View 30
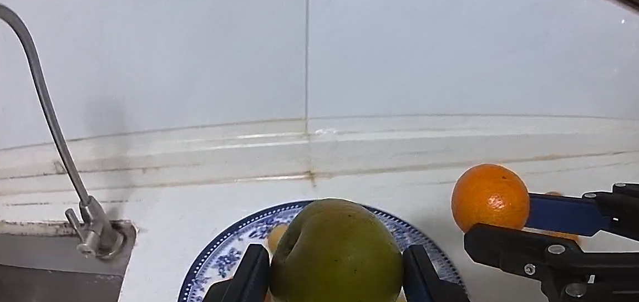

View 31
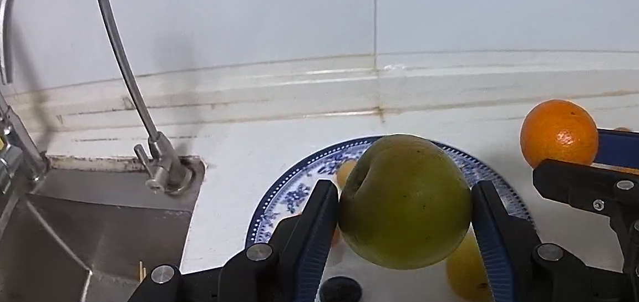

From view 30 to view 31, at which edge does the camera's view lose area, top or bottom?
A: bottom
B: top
B
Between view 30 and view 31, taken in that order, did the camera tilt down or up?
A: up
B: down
B
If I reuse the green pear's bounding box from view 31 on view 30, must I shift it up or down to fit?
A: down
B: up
A
